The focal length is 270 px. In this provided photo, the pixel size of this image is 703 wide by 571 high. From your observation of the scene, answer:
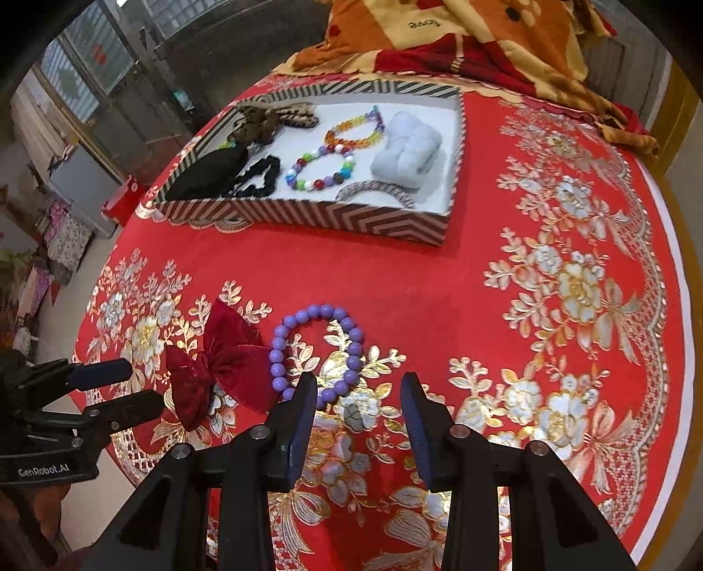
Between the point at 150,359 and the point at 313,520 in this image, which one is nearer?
the point at 313,520

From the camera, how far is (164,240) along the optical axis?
10.27 inches

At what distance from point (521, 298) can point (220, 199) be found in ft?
0.839

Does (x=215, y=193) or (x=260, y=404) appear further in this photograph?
(x=215, y=193)

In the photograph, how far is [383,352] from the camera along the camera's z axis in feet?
0.568

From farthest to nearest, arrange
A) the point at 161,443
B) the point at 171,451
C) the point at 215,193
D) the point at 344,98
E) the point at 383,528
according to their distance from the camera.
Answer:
the point at 344,98, the point at 215,193, the point at 161,443, the point at 383,528, the point at 171,451

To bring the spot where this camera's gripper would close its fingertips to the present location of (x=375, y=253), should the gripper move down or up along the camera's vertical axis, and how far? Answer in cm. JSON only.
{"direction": "up", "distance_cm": 8.0}

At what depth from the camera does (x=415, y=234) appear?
18.3 centimetres

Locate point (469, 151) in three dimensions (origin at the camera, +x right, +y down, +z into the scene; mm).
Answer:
(119, -166, 226)

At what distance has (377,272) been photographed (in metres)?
0.194

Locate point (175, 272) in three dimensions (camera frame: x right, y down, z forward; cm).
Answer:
(-18.6, -4.1, 23.6)

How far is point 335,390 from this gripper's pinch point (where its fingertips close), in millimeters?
39

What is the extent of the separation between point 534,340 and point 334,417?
144 mm

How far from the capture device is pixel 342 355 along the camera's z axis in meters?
0.177

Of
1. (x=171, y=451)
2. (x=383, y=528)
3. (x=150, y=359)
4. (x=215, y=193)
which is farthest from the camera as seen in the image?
(x=215, y=193)

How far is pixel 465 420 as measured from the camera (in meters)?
0.148

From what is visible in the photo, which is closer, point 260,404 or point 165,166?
point 260,404

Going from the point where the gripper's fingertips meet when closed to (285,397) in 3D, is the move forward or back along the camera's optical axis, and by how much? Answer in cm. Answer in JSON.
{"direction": "forward", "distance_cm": 3.5}

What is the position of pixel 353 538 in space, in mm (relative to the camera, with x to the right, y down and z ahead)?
(0, 148, 131)

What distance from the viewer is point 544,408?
138 mm

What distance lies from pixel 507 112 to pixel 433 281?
0.983ft

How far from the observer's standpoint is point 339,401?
0.547 feet

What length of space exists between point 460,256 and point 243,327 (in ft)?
0.540

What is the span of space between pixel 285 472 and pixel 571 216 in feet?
0.936

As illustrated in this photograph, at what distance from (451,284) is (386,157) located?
113 millimetres

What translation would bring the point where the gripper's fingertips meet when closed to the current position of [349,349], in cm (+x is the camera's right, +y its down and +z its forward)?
(-0.4, -1.2, 4.2)

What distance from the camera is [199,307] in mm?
213
